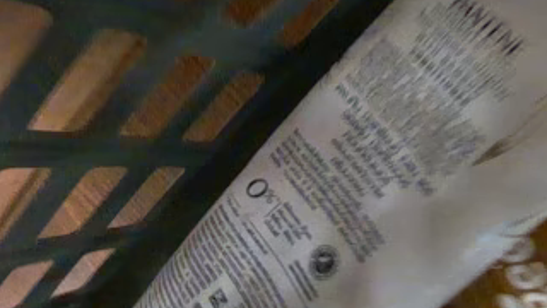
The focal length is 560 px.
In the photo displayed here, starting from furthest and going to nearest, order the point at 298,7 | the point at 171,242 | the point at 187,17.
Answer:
the point at 171,242, the point at 298,7, the point at 187,17

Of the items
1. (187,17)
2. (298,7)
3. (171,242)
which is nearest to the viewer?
(187,17)

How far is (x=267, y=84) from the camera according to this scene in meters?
0.152

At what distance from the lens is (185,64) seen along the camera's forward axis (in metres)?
0.123

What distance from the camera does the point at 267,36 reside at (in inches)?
5.28

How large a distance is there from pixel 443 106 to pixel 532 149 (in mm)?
19

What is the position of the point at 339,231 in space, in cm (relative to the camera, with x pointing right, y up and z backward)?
(1.4, -1.7, -11.9)

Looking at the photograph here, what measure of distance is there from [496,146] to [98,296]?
5.49 inches

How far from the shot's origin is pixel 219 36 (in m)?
0.123

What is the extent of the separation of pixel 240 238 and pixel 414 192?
43 millimetres

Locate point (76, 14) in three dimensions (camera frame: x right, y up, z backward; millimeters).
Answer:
(-31, 22, -95)

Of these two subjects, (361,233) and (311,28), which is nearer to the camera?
(361,233)

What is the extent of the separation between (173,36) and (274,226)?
0.046 meters

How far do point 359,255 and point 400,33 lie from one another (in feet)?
0.159

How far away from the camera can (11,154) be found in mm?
111

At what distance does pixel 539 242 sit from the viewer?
0.124 metres

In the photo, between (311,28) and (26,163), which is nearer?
(26,163)

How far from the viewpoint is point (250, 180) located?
0.435ft

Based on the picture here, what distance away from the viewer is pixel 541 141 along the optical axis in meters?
0.100

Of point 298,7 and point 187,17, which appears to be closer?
point 187,17

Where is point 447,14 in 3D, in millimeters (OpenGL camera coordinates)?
(36, 29, -112)

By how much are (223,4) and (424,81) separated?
1.73 inches

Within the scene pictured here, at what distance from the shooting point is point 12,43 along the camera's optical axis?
0.302 feet
